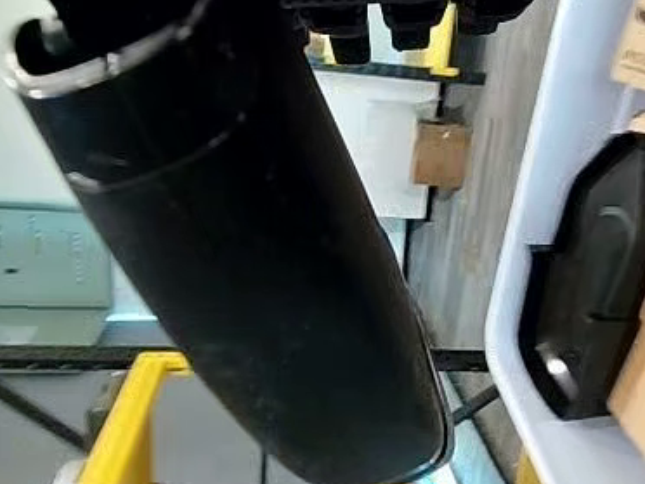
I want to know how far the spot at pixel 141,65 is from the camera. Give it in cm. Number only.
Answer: 4.3
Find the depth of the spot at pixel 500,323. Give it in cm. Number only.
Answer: 61.4
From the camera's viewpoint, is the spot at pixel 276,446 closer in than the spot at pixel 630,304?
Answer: yes
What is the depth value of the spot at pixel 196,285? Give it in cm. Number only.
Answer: 5.6
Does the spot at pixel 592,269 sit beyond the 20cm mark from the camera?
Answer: yes
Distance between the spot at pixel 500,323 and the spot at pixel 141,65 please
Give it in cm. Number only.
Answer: 62.3
